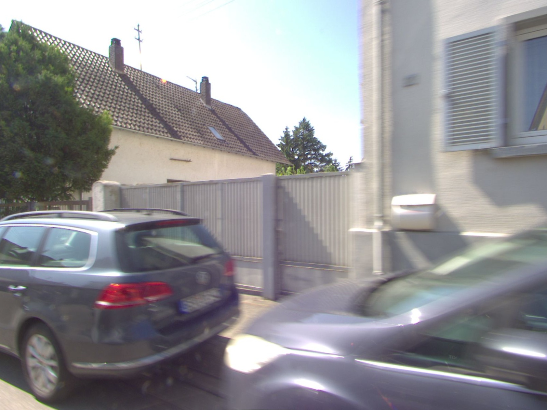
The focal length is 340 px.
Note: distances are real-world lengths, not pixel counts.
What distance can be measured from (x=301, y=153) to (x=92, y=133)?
71.4m

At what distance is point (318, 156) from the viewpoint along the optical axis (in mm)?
79424

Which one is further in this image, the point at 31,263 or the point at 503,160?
the point at 503,160

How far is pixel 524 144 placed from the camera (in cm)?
365

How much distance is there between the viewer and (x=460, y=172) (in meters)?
3.79

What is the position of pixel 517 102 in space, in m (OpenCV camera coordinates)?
(2.54, -1.03, 3.65)

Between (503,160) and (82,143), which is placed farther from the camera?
(82,143)

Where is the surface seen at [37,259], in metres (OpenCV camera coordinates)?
(-2.05, 0.45, 2.80)

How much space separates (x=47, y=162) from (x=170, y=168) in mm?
6654

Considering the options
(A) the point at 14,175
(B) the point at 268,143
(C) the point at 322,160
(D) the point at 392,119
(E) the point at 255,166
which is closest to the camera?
(D) the point at 392,119

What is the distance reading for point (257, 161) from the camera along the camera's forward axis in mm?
21220

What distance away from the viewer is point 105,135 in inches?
427

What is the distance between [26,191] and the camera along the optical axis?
9.10 m

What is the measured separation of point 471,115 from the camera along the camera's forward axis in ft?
12.0

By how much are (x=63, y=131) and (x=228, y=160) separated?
1002 cm

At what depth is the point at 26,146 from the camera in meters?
8.57

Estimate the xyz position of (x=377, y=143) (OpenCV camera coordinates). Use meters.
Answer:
(1.28, -0.72, 4.21)

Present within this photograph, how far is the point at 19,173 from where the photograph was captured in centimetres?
859

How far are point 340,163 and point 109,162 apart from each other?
2699 inches

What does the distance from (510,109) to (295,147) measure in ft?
231

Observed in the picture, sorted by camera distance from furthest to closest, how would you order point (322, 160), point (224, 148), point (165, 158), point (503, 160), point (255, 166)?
point (322, 160), point (255, 166), point (224, 148), point (165, 158), point (503, 160)

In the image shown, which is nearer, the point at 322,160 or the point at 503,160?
the point at 503,160

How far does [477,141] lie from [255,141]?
19401mm
